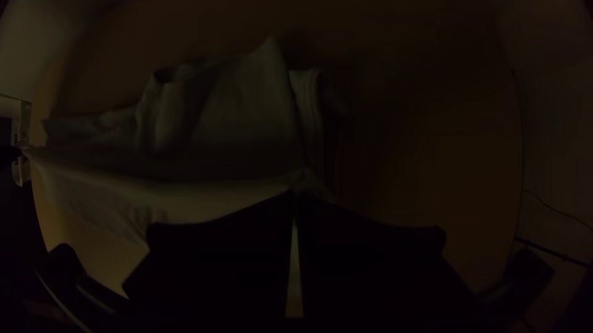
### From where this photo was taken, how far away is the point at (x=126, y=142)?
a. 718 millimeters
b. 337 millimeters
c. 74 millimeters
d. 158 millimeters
d. 158 millimeters

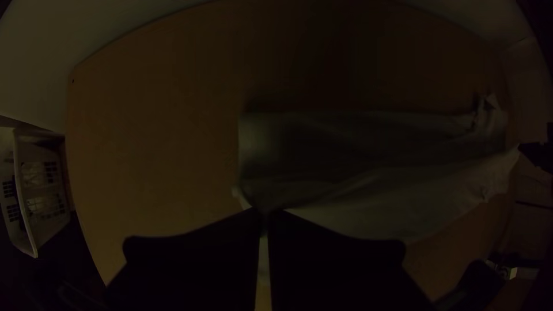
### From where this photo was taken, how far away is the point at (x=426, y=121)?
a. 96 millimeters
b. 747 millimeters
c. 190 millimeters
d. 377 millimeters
c. 190 millimeters

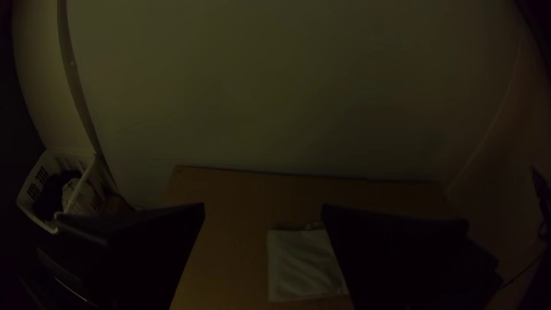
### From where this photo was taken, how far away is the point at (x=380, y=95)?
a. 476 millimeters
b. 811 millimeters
a. 476 millimeters

